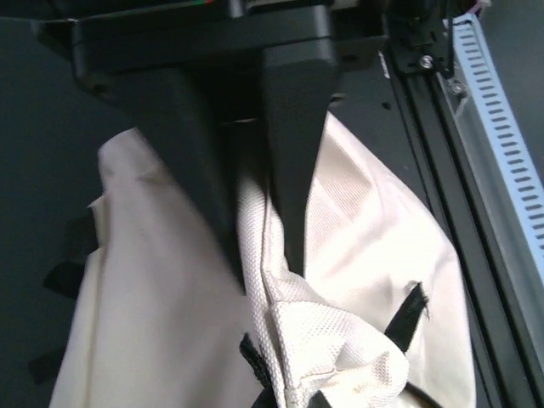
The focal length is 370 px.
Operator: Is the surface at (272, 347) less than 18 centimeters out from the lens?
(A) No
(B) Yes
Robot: B
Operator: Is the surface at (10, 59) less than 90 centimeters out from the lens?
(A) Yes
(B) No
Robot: A
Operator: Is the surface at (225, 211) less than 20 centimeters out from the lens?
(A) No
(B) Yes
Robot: B
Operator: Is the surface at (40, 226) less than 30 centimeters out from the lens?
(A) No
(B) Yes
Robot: A
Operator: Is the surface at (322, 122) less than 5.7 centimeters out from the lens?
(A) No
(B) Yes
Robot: A
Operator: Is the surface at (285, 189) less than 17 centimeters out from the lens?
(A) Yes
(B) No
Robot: A
